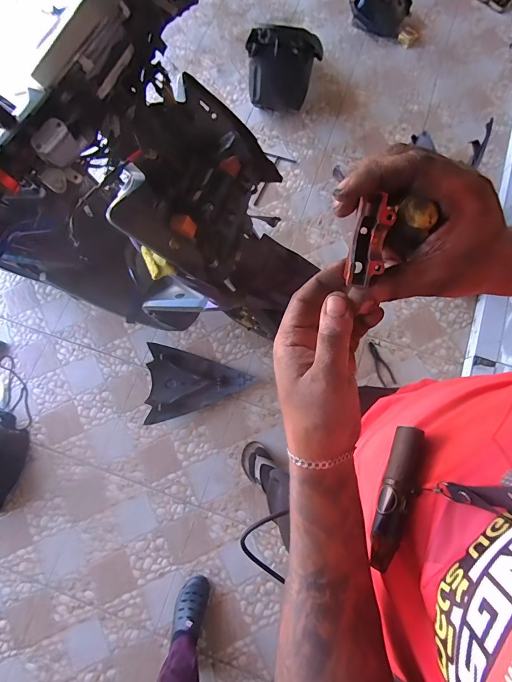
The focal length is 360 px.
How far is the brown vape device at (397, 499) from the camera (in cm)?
30.4
